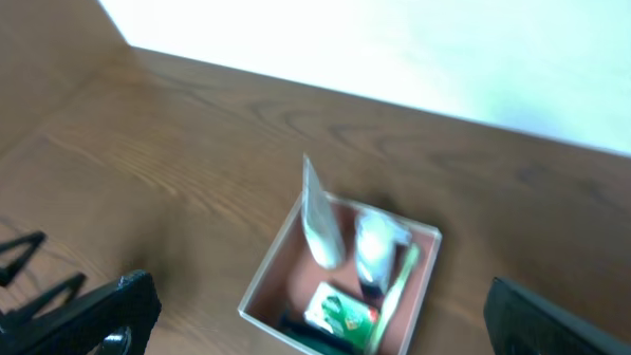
am i right that point (x=428, y=334) is further from camera than point (x=447, y=164)
Answer:
Nope.
What's the depth of point (x=470, y=282) in this frame? Roughly is fine. Tell me briefly.
Answer:
Along the camera's viewing axis, point (x=470, y=282) is 48 cm out.
what is distance of point (x=574, y=101) to the camera
Roughly is fine. Tell me briefly.
Answer:
Along the camera's viewing axis, point (x=574, y=101) is 51 cm out.
Estimate depth: point (x=350, y=280). Roughly is fine. Tell me briefly.
Answer:
The distance from the camera to point (x=350, y=280) is 50 cm.
Looking at this photo, what's the depth of point (x=490, y=212)? Roughly is fine. Tell me briefly.
Answer:
Along the camera's viewing axis, point (x=490, y=212) is 53 cm out.
In this picture, how far from the camera is point (x=507, y=86)? Roughly is fine. Tell me briefly.
Answer:
The camera is separated from point (x=507, y=86) by 54 cm.
Not the pixel distance, the real one: how far is point (x=490, y=212) from point (x=350, y=280)? Roughly is fine. Tell me briefly.
Answer:
Point (x=490, y=212) and point (x=350, y=280) sit about 24 cm from each other.
